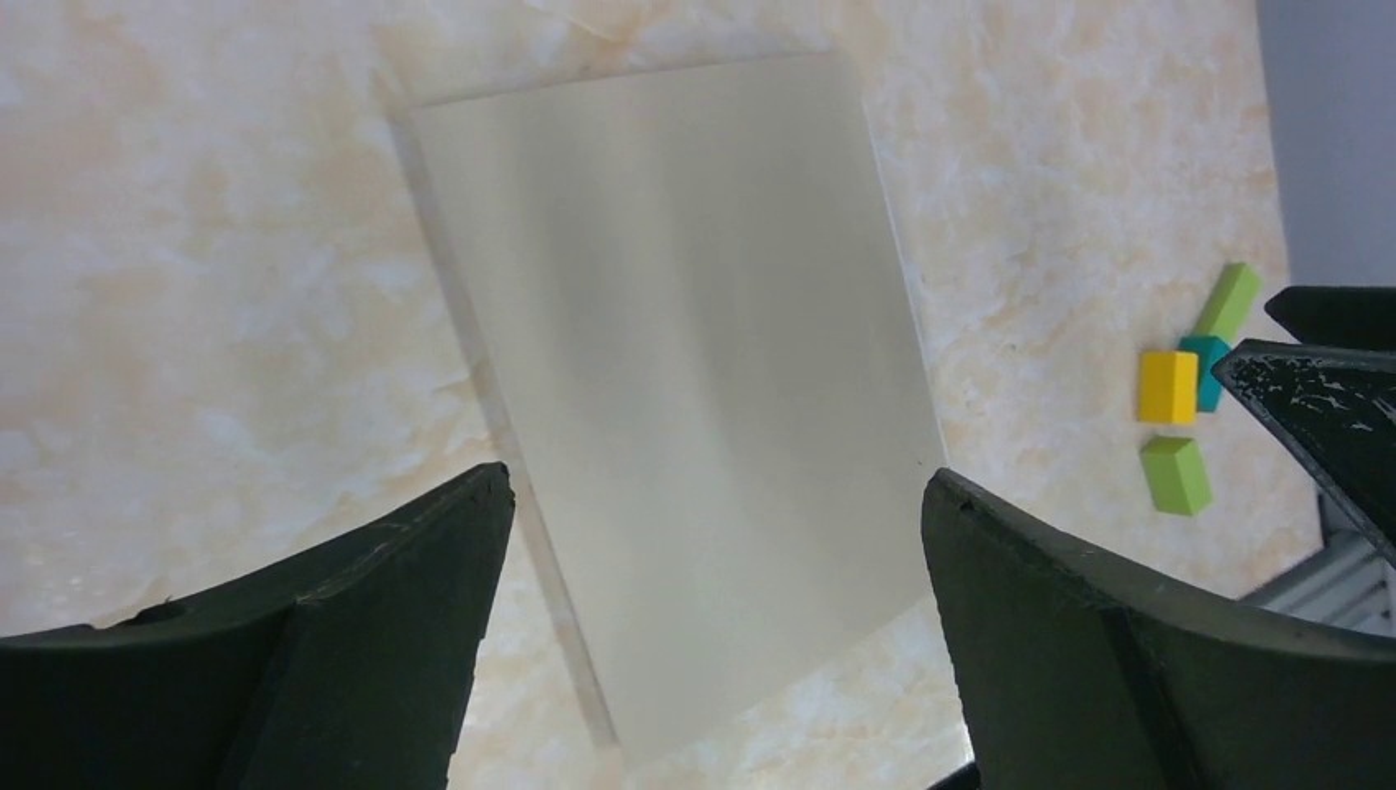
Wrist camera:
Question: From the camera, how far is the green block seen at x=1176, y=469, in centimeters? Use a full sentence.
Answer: Relative to the camera, the green block seen at x=1176, y=469 sits at a depth of 49.4 cm.

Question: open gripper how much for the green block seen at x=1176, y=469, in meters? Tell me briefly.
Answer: The green block seen at x=1176, y=469 measures 0.037 m across.

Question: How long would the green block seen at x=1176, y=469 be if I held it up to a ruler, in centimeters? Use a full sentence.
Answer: The real-world length of the green block seen at x=1176, y=469 comes to approximately 5.6 cm.

